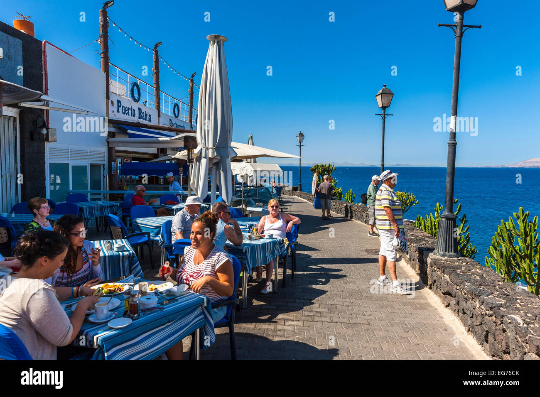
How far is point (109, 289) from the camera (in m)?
2.900
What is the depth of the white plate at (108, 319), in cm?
227.7
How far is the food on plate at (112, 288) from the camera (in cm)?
290.4
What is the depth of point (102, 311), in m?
2.279
